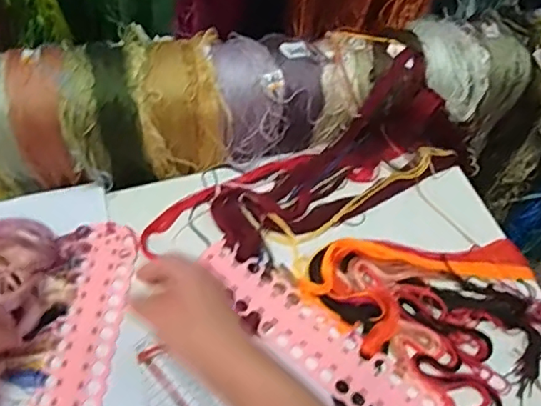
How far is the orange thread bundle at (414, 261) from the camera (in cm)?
52.0
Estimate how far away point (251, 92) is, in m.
0.551
